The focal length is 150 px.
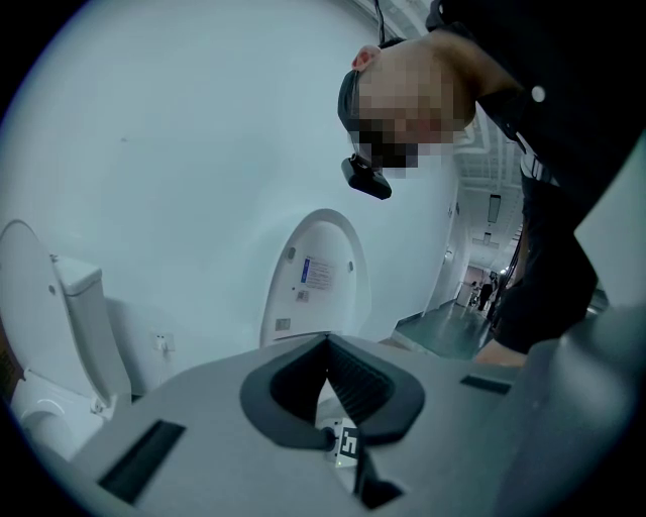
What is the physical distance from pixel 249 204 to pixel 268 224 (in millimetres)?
85

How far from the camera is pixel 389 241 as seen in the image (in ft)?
2.897

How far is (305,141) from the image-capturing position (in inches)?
18.19

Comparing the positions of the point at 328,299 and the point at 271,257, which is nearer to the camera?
the point at 271,257

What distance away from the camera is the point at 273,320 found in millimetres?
431

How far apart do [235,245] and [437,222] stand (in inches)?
70.82

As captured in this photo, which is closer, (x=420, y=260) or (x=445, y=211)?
(x=420, y=260)

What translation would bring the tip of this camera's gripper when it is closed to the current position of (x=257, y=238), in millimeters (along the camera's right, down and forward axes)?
(-207, -117, 340)

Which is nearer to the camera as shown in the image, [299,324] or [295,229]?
[295,229]

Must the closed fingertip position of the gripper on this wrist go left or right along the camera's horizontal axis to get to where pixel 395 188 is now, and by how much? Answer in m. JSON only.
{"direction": "right", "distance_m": 0.425}

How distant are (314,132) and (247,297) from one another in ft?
2.072

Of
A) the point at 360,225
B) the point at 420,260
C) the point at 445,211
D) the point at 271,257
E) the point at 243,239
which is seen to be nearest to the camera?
the point at 243,239

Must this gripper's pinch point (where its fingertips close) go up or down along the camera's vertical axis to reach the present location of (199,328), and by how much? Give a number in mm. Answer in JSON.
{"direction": "down", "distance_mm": 168}

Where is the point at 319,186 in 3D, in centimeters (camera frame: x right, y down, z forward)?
(-1.1, -27.2, 53.6)

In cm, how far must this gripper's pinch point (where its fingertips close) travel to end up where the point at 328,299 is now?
45.9

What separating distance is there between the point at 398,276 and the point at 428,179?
0.891 m

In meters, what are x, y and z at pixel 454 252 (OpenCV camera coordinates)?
(2.444, -0.118, 2.304)

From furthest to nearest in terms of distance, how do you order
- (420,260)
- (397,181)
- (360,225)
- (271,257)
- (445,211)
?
(445,211) > (420,260) > (397,181) > (360,225) > (271,257)

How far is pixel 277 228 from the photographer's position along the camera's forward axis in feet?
1.576

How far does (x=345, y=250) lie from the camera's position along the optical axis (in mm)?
598

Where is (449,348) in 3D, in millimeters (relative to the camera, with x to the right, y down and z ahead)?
(1337, 942, 1189)

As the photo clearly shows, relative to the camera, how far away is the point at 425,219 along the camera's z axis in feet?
3.805

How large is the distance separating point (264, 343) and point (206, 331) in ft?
0.663

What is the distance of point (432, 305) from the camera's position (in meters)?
2.090

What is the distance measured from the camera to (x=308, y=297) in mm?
506

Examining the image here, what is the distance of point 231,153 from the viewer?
0.350 metres

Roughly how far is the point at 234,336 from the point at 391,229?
0.943 metres
